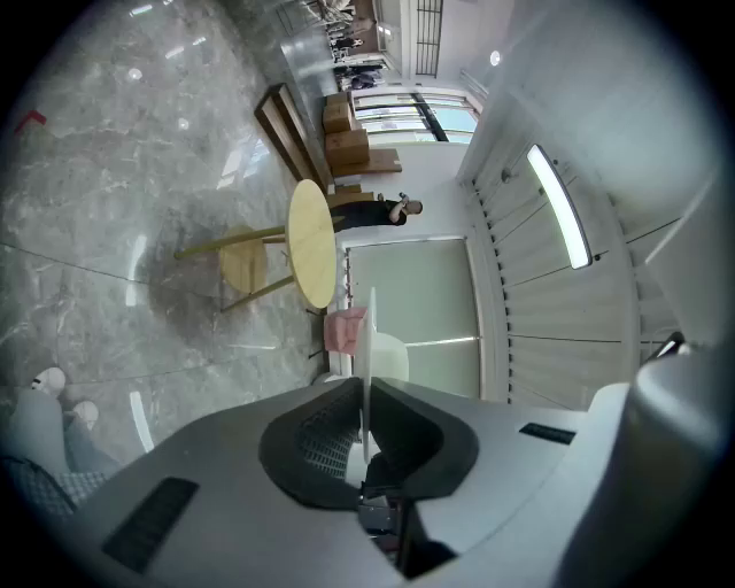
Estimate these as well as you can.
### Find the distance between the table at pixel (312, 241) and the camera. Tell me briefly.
The table at pixel (312, 241) is at a depth of 0.68 m.

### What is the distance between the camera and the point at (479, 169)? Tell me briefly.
The z-distance from the camera to the point at (479, 169) is 2.22 m.

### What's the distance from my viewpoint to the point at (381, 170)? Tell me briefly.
The camera is separated from the point at (381, 170) by 2.61 m.

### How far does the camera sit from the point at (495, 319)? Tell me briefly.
The point at (495, 319) is at a depth of 2.15 m.

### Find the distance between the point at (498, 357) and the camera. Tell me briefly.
The estimated depth of the point at (498, 357) from the camera is 2.06 m.

